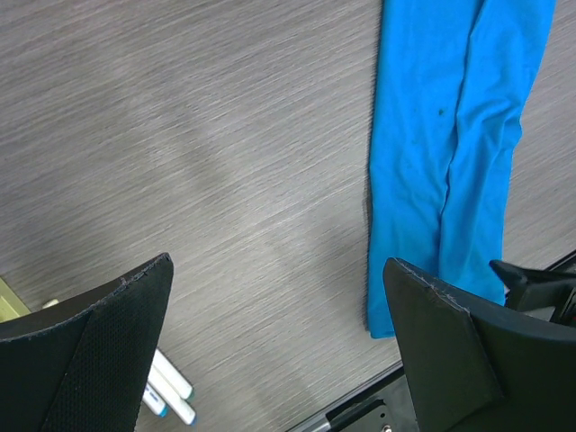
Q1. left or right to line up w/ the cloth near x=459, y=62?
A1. right

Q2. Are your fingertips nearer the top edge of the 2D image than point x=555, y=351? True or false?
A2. true

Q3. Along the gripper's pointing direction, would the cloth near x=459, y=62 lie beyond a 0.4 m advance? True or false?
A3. false

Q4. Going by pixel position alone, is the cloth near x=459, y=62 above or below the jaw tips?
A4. above

